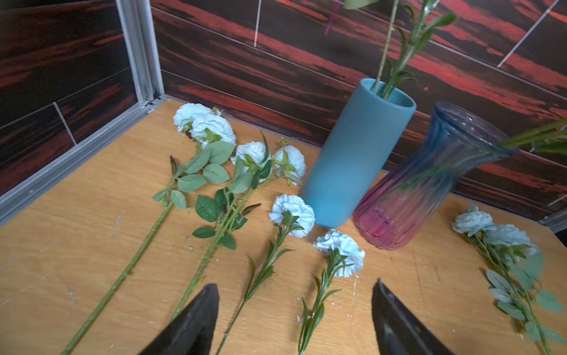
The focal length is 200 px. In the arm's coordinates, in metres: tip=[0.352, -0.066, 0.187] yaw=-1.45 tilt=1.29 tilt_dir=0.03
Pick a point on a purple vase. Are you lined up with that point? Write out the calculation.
Purple vase: at (398, 205)
Spot straight below the gripper: (240, 353)
Gap right in the picture ≈ 0.193 m
Gap up in the picture ≈ 0.157 m
Picture right, in the arm's axes = (cos(yaw), sin(yaw)) = (cos(-1.45), sin(-1.45)) = (0.121, -0.993)
Picture up, in the arm's axes = (-sin(yaw), cos(yaw)) = (0.993, 0.121)
Move = gap right × picture right + gap up × picture up = 0.193 × (0.121, -0.993) + 0.157 × (0.993, 0.121) = (0.179, -0.173) m
Target = tip + move = (0.352, -0.066) + (0.179, -0.173) = (0.531, -0.239) m
Length of the move = √(0.179² + (-0.173)²) = 0.249 m
Lined up (within 0.02 m)? 0.249 ≥ 0.02, so no
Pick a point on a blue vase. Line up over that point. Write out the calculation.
Blue vase: at (373, 120)
Spot straight below the gripper: (240, 353)
Gap right in the picture ≈ 0.091 m
Gap up in the picture ≈ 0.171 m
Picture right, in the arm's axes = (cos(yaw), sin(yaw)) = (cos(-1.45), sin(-1.45)) = (0.121, -0.993)
Picture up, in the arm's axes = (-sin(yaw), cos(yaw)) = (0.993, 0.121)
Move = gap right × picture right + gap up × picture up = 0.091 × (0.121, -0.993) + 0.171 × (0.993, 0.121) = (0.181, -0.070) m
Target = tip + move = (0.352, -0.066) + (0.181, -0.070) = (0.533, -0.136) m
Length of the move = √(0.181² + (-0.070)²) = 0.194 m
Lined up before moving (within 0.02 m)? 0.194 ≥ 0.02, so no
